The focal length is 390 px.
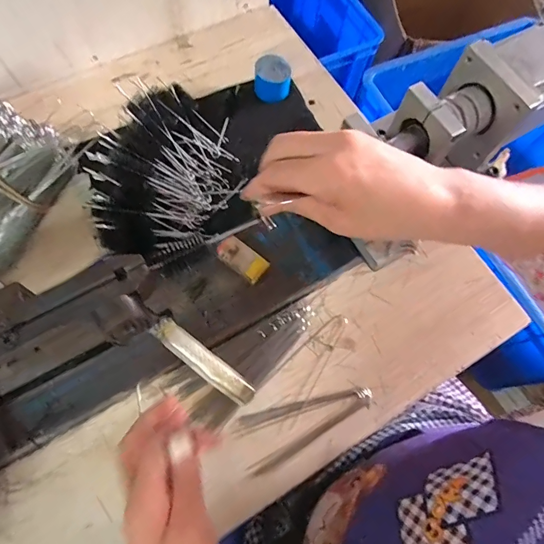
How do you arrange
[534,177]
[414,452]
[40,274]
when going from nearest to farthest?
[414,452] < [40,274] < [534,177]

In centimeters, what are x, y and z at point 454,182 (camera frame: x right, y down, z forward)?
(11.7, -5.7, 24.8)

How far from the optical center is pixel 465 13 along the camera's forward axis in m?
1.471

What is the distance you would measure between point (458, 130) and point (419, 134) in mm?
36

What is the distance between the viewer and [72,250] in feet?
1.480

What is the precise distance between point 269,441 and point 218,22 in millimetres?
603

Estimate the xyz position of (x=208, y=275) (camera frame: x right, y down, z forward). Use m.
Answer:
(-0.067, 0.004, 0.409)

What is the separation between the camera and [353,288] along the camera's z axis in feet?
1.517

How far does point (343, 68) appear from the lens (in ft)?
3.075

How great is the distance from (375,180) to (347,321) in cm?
24.2

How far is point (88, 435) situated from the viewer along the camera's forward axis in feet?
1.271

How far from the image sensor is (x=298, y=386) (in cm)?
41.8

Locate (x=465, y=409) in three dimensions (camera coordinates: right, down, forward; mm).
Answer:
(226, 161, 454)

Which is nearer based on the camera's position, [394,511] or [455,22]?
[394,511]

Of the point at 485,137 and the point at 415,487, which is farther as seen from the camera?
the point at 485,137

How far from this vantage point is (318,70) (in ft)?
1.911

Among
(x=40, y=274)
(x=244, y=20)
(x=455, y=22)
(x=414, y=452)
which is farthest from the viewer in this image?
(x=455, y=22)

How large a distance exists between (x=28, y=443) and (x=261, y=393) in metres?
0.218

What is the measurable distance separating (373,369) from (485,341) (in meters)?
0.137

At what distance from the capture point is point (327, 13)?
106.6 cm

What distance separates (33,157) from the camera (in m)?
0.421

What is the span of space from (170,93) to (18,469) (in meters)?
0.429

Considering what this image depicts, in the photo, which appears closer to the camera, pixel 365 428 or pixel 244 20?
pixel 365 428
